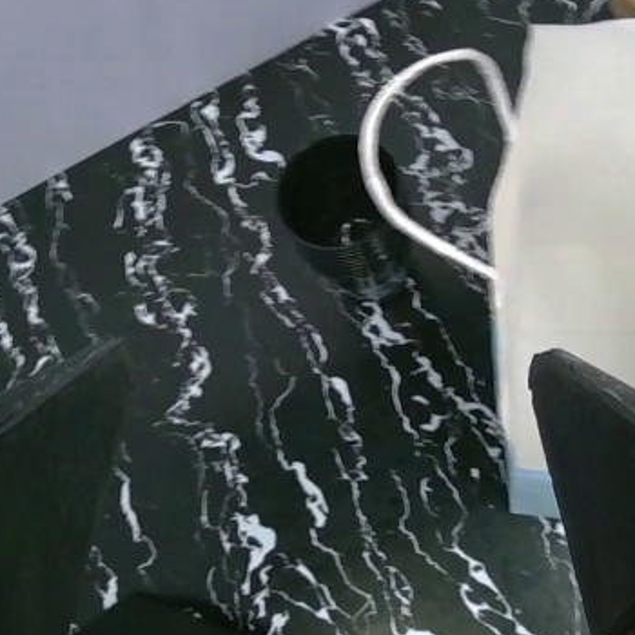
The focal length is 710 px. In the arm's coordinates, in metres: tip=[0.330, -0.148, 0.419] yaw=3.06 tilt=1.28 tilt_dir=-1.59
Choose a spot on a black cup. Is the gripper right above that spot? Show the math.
Black cup: at (354, 247)
Where the gripper would land: (451, 514)
Error right in the image ≈ -0.045 m
Error up in the image ≈ 0.153 m
Image right, in the arm's axes = (cos(yaw), sin(yaw)) = (cos(3.06), sin(3.06)) = (-0.997, 0.082)
Image up, in the arm's axes = (-sin(yaw), cos(yaw)) = (-0.082, -0.997)
Move = error right × image right + error up × image up = -0.045 × (-0.997, 0.082) + 0.153 × (-0.082, -0.997) = (0.032, -0.156) m
Target = tip + move = (0.330, -0.148) + (0.032, -0.156) = (0.362, -0.304) m
Distance to move = √(0.032² + (-0.156)²) = 0.159 m
Lined up (within 0.02 m)? 0.159 ≥ 0.02, so no
